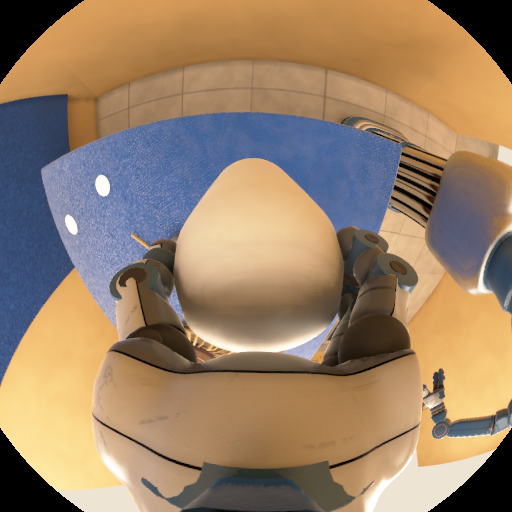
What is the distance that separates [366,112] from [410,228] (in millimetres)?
1003

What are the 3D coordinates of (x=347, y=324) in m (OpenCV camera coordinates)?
(0.046, 0.034, 0.081)

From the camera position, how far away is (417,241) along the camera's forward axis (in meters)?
1.247

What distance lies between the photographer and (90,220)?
18.77 inches

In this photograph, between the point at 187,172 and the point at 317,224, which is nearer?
the point at 317,224

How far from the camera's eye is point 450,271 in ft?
0.952

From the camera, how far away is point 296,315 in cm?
7.7

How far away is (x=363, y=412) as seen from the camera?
0.024 meters

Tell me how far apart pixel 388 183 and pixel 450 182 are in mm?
190

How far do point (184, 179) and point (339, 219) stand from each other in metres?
0.412

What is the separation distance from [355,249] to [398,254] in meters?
1.768

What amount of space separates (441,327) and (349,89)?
2.643 metres

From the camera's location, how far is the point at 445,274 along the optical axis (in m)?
1.428

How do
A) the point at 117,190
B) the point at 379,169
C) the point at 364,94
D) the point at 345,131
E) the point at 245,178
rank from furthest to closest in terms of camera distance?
1. the point at 364,94
2. the point at 117,190
3. the point at 379,169
4. the point at 345,131
5. the point at 245,178

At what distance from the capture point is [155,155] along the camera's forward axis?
37.0 centimetres

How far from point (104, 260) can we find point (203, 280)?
2.590 ft

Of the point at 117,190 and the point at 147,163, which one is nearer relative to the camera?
the point at 147,163

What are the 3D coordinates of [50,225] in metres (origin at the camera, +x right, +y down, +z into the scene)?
(-1.173, -0.174, 0.577)

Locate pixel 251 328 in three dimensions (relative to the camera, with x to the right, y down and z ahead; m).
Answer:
(-0.002, 0.032, 0.078)

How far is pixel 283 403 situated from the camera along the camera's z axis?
2.5 cm

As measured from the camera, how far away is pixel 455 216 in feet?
0.846

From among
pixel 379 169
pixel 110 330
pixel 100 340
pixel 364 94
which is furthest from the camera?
pixel 110 330

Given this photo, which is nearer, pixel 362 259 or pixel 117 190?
pixel 362 259
